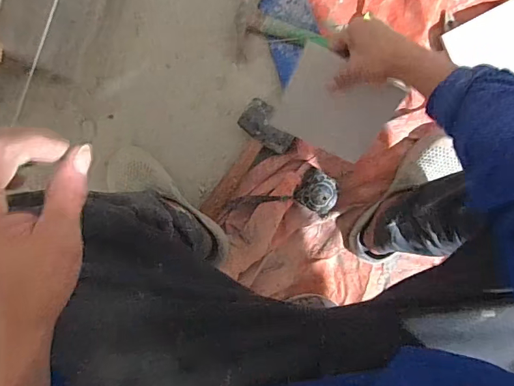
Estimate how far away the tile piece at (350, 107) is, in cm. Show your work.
Edges: (288, 81), (383, 129)
Real size: about 16.4 cm
Size in the image = sqrt((383 - 288)^2 + (129 - 81)^2) = 106 px
Focal length: about 410 px
Distance = focal length * real size / size in the image = 410 * 16.4 / 106 = 63.4 cm
